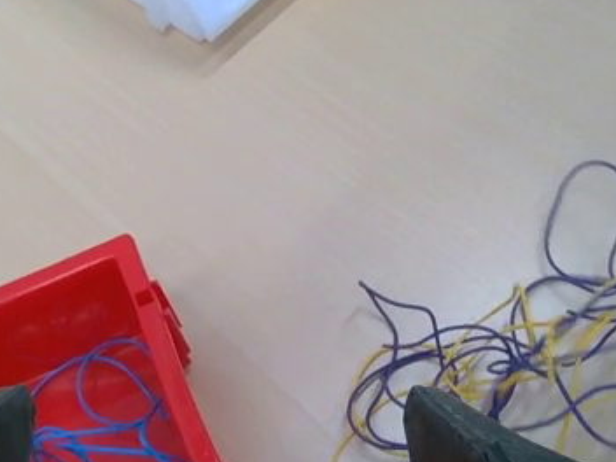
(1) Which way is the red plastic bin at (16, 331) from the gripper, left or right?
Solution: Left
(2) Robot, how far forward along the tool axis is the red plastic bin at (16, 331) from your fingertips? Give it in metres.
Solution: 0.116 metres
